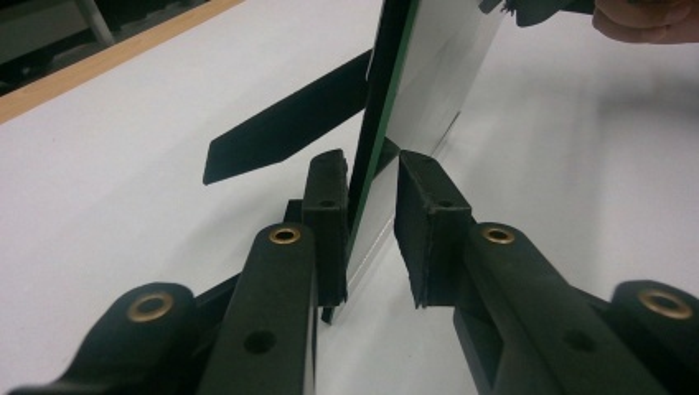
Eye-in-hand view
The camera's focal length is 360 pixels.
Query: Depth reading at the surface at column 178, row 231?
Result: 20.8 cm
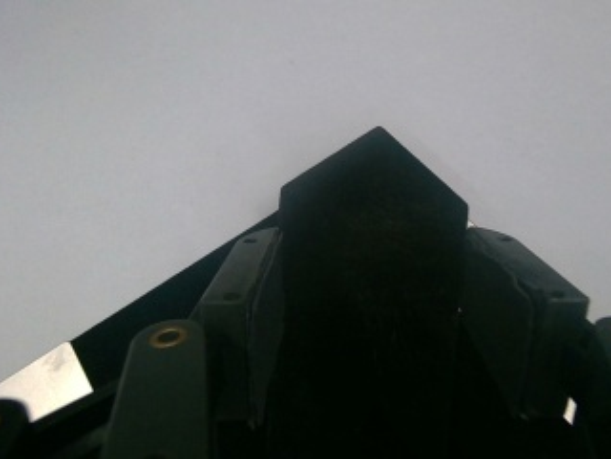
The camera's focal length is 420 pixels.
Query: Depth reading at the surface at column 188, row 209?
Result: 16.1 cm
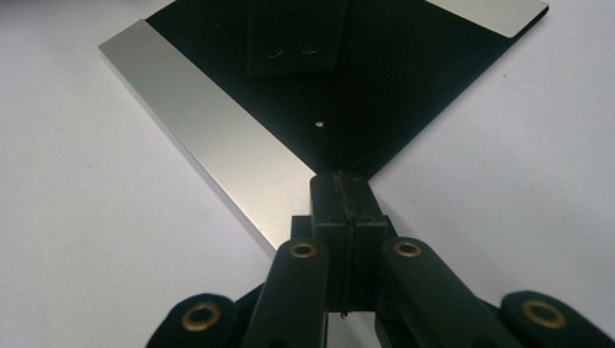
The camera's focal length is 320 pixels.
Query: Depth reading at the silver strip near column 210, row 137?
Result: 12.3 cm
